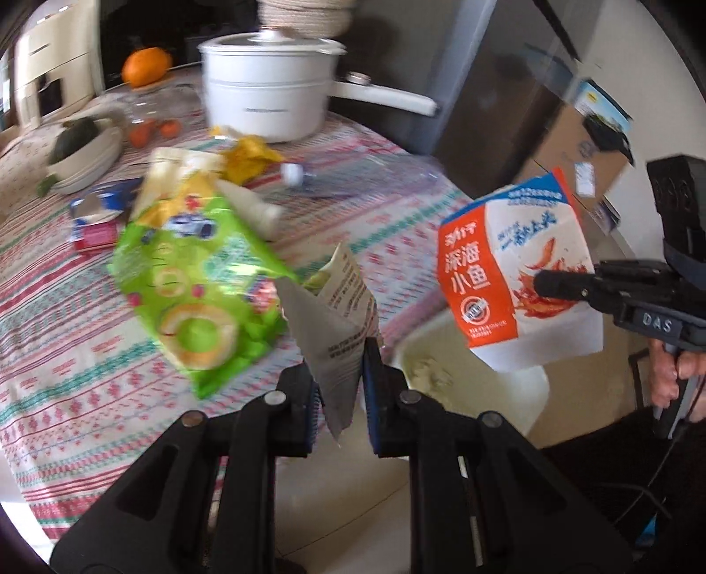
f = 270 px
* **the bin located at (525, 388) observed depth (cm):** 34.4
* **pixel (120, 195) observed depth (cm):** 19.7
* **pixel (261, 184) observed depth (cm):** 34.2
